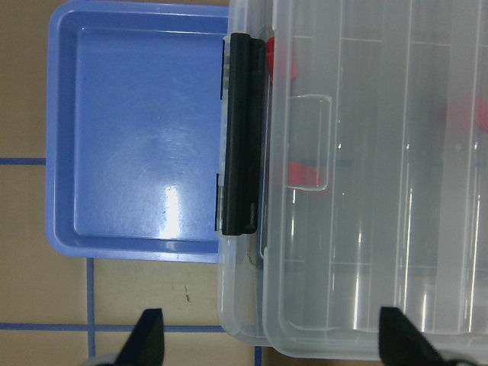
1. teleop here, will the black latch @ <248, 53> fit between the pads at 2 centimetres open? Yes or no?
no
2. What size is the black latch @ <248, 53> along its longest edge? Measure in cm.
17.8 centimetres
